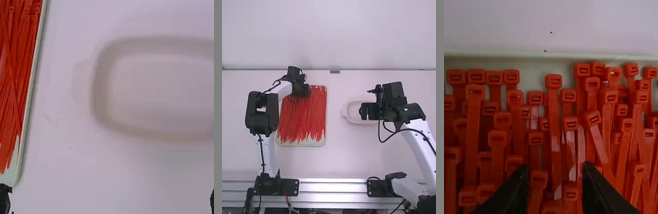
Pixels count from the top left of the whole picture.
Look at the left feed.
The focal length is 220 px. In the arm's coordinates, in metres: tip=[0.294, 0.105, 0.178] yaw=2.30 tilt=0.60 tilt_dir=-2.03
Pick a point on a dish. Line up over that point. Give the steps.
Dish: pixel (170, 43)
Going straight down, the gripper lands at: (149, 155)
Offset right in the image ~ 0.032 m
Offset up in the image ~ 0.150 m
Image right, in the arm's axes = (cos(yaw), sin(yaw)) = (cos(2.30), sin(2.30)) = (-0.666, 0.746)
Image up, in the arm's axes = (-sin(yaw), cos(yaw)) = (-0.746, -0.666)
Move = offset right * image right + offset up * image up = 0.032 * (-0.666, 0.746) + 0.150 * (-0.746, -0.666) = (-0.133, -0.076) m
New position = tip + move = (0.294, 0.105) + (-0.133, -0.076) = (0.161, 0.029) m
Length of the move = sqrt((-0.133)**2 + (-0.076)**2) = 0.153 m
Lined up already (within 0.02 m)? 0.153 >= 0.02, so no
